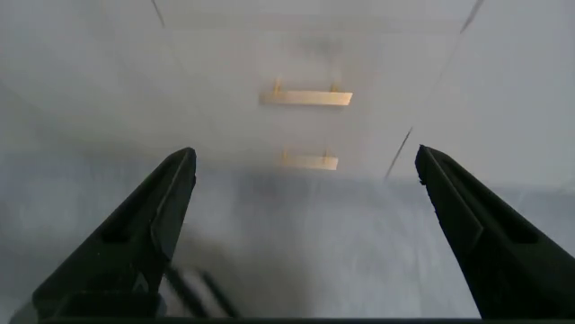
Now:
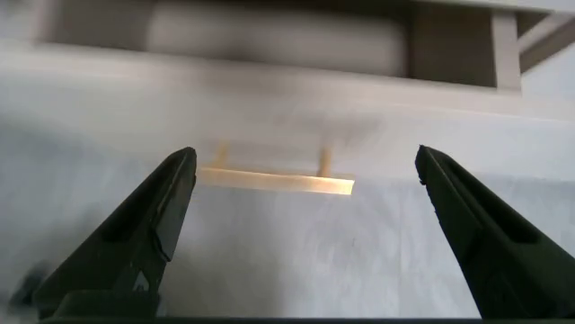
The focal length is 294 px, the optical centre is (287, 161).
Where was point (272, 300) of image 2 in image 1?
[302, 304]
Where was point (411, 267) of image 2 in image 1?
[429, 276]
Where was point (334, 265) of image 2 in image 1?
[358, 272]
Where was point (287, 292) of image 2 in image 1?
[316, 296]
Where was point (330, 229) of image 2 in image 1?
[352, 240]
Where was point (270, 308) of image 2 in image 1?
[301, 311]
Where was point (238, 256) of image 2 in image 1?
[272, 262]
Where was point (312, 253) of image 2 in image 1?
[337, 260]
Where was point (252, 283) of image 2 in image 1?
[284, 287]
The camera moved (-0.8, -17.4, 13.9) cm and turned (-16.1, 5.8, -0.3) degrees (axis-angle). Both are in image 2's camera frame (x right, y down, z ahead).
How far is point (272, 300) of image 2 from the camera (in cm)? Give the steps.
In image 1: (302, 304)
Lens distortion: small
Corrected for the turn = (302, 304) rotated by (16.1, -5.8, 0.3) degrees = (272, 212)
Shift in y = 212 - 300 = -88 px
Pixels from centre = 212 - 161 = 51 px
Depth = (focal length × move down - pixels from centre × move ahead) / shift = (294 × (-17.4) - 51 × 13.9) / (-88) = (-5115.6 - 708.9) / (-88) = -5824.5 / (-88) = 66.2 cm
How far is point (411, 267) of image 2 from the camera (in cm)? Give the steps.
In image 1: (429, 276)
Lens distortion: small
Corrected for the turn = (429, 276) rotated by (16.1, -5.8, 0.3) degrees = (386, 186)
Shift in y = 186 - 267 = -81 px
Pixels from centre = 186 - 161 = 25 px
Depth = (focal length × move down - pixels from centre × move ahead) / shift = (294 × (-17.4) - 25 × 13.9) / (-81) = (-5115.6 - 347.5) / (-81) = -5463.1 / (-81) = 67.4 cm
